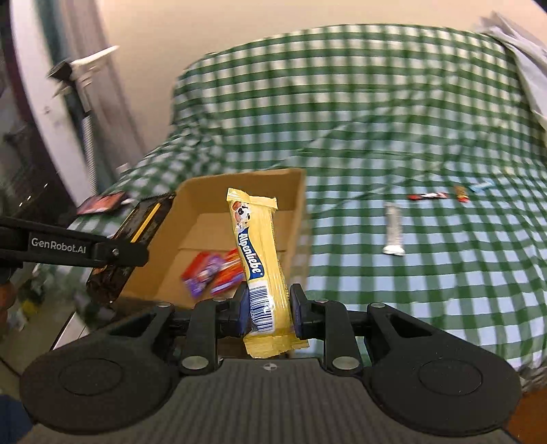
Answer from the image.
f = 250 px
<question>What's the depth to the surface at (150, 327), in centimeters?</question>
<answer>7.3 cm</answer>
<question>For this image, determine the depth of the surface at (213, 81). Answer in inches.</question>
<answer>28.4 in</answer>
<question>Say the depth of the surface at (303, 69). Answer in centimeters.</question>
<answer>64.3 cm</answer>
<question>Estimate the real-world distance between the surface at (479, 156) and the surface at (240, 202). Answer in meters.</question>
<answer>0.784 m</answer>
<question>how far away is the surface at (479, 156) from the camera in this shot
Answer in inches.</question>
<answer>22.0 in</answer>
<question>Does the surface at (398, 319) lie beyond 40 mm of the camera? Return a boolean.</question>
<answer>True</answer>
